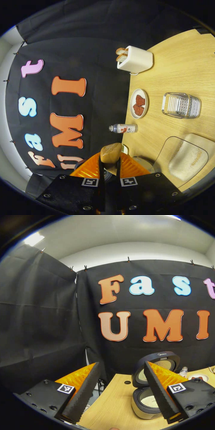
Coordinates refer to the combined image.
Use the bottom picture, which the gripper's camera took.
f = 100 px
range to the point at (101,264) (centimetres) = 95.4
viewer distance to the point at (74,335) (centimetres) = 90.5
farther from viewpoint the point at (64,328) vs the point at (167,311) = point at (64,328)
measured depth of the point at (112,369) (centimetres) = 93.5
